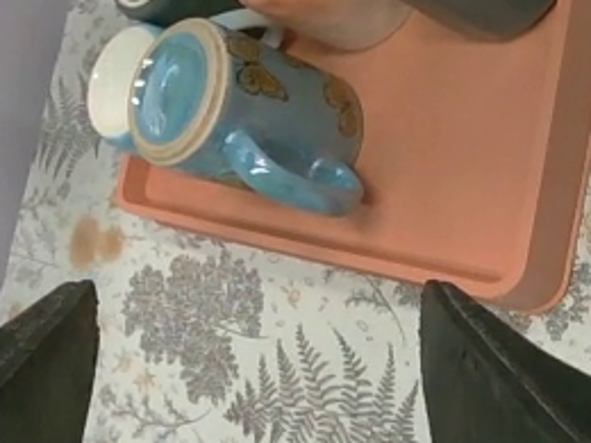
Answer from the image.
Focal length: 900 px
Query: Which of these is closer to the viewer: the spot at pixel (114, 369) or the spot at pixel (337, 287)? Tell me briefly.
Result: the spot at pixel (337, 287)
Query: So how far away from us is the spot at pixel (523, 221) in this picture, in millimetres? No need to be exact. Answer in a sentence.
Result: It's 431mm away.
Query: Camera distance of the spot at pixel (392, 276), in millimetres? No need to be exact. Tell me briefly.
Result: Depth: 479mm.
